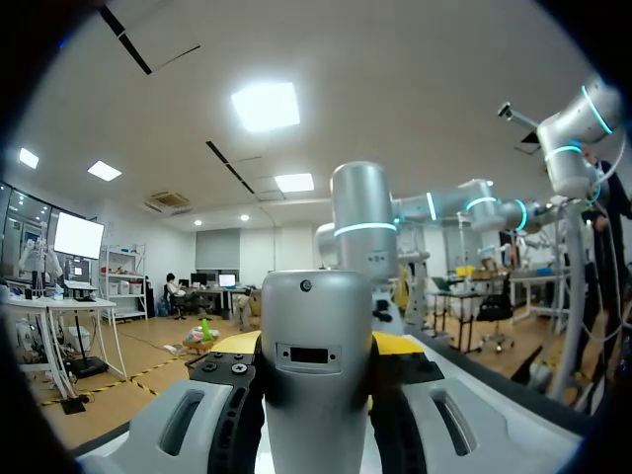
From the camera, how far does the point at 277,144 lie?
2.384 meters

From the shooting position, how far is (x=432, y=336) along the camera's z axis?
1.806 metres

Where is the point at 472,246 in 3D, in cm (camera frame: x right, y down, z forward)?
(384.5, 5.4, 430.4)

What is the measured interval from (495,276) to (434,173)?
2301 mm

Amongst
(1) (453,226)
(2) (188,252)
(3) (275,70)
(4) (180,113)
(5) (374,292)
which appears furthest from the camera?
(2) (188,252)

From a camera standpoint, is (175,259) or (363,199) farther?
(175,259)

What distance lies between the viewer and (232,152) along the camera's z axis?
2404mm

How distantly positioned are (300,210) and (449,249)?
12.263 feet

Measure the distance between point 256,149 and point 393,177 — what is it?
2.269m

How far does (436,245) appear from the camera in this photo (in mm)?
4622

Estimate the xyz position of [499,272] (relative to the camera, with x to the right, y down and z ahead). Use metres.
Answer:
(3.418, 0.533, 2.906)

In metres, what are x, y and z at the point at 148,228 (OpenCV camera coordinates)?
(-4.209, -0.383, 3.824)

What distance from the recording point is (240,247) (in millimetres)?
5219

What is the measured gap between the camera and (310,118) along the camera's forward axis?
6.401ft

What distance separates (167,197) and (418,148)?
14.850 ft

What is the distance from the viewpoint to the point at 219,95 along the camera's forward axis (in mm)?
1431

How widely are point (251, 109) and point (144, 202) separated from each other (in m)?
3.473

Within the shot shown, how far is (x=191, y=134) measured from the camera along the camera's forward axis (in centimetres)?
186.2

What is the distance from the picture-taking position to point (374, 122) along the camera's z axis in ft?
6.651

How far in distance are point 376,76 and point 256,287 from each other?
15.994 ft

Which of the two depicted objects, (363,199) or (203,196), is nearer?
(363,199)

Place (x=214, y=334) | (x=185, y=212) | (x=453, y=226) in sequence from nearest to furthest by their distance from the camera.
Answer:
(x=214, y=334)
(x=185, y=212)
(x=453, y=226)

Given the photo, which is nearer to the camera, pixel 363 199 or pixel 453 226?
pixel 363 199
